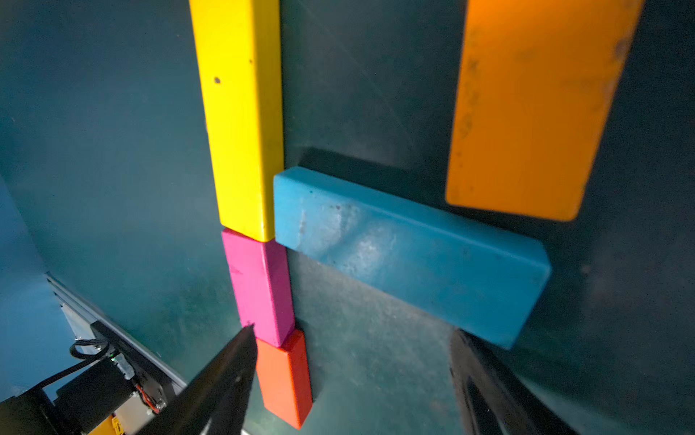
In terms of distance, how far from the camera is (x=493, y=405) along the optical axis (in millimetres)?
69

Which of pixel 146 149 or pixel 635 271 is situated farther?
pixel 146 149

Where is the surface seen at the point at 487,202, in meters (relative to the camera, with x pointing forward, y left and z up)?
(0.064, -0.037, 0.002)

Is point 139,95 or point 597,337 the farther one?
point 139,95

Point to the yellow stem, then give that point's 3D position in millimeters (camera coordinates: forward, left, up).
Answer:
[240, 113], at (93, 40, 34)

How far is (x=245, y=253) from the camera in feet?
0.391

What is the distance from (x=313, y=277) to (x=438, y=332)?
6.1 centimetres

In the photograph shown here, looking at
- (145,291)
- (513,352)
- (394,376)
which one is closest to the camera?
(513,352)

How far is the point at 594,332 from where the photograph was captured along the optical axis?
0.074 meters

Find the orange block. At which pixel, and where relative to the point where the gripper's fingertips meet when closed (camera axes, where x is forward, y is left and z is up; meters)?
(534,104), offset (-0.041, -0.041, 0.072)

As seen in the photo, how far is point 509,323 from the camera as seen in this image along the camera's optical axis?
0.071 meters

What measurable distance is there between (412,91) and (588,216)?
59 millimetres

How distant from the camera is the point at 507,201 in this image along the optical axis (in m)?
0.062

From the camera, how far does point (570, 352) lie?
0.079m

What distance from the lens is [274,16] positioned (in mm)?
86

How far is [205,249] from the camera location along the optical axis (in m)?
0.162

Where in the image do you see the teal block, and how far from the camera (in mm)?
(410, 256), 78 mm

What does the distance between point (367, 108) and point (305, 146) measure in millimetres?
31

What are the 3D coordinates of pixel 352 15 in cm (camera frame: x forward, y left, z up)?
(7.7, -0.2, 5.7)

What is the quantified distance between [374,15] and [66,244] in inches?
18.20
